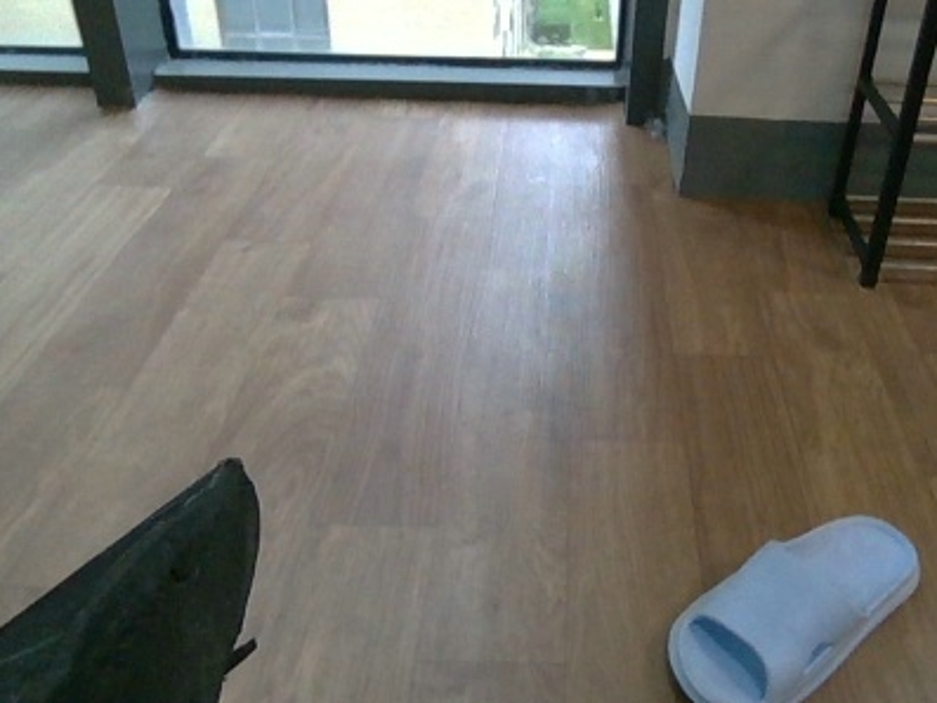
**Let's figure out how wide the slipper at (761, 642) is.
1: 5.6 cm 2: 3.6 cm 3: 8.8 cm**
3

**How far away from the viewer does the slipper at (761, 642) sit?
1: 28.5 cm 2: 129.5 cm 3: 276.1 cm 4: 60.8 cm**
4

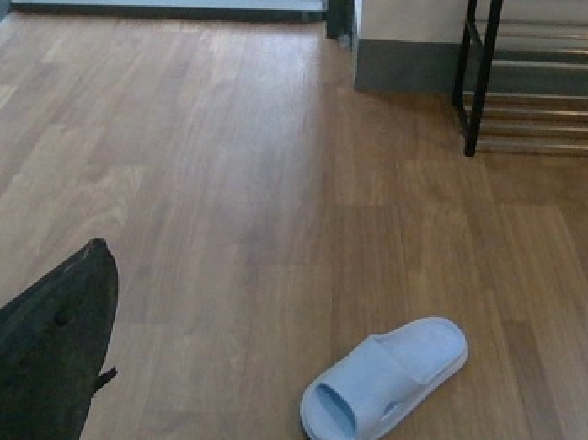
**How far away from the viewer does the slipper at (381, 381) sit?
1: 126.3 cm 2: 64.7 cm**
2

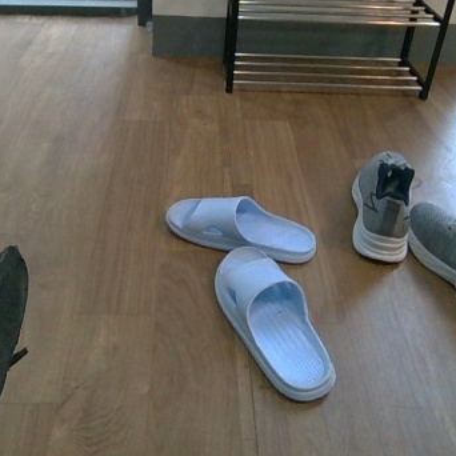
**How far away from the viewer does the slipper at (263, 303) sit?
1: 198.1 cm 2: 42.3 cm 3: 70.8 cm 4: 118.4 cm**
3

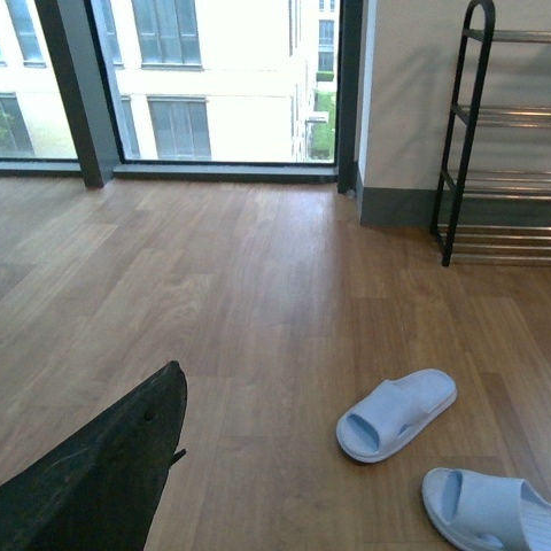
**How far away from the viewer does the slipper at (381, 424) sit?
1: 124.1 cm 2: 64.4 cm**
2

